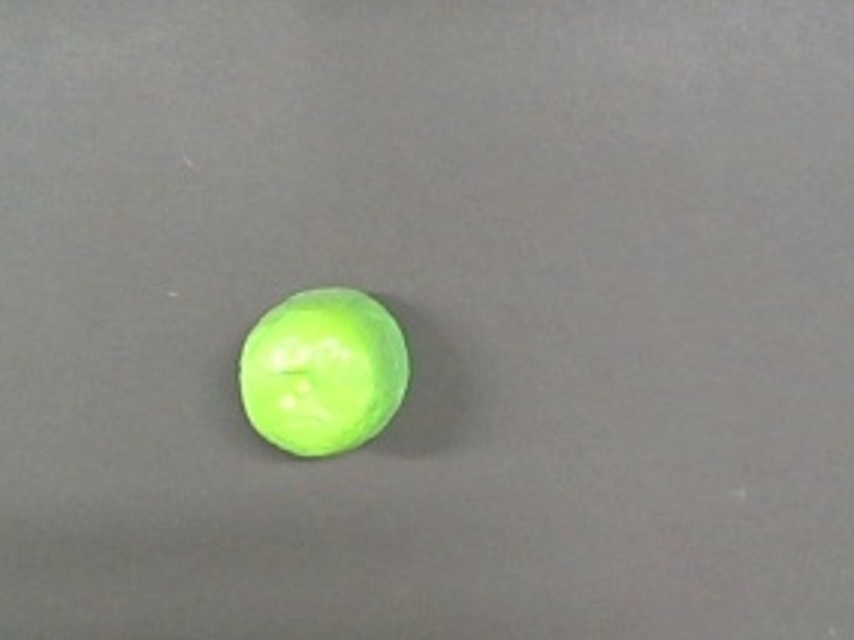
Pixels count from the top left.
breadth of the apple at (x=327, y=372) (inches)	3
